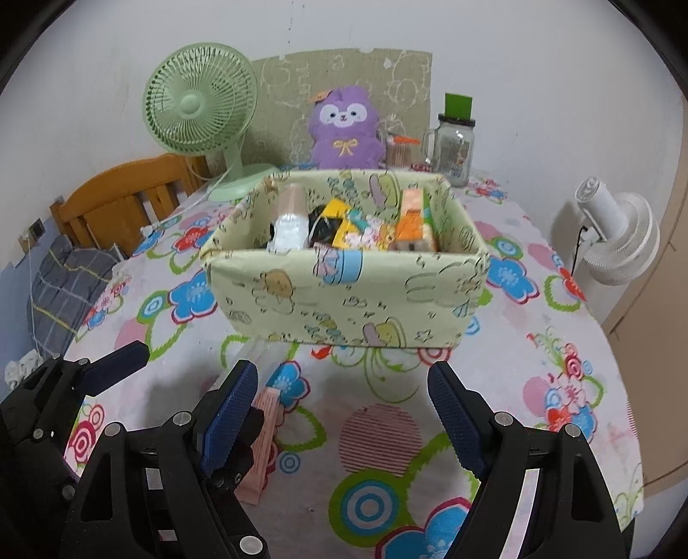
- the pink packet at [262, 447] ↔ the box at [348, 297] distance: 5 inches
- the orange pack at [410, 223] depth from viewpoint: 7 inches
- d(the orange pack at [410, 223], the white roll at [290, 228]): 4 inches
- the point at [160, 201] distance from lens: 25 inches
- the pink packet at [262, 447] distance from viewpoint: 6 inches
- nearer the camera, the point at [342, 498] or the point at [325, 401]: the point at [342, 498]
- the white roll at [290, 228] depth value: 8 inches
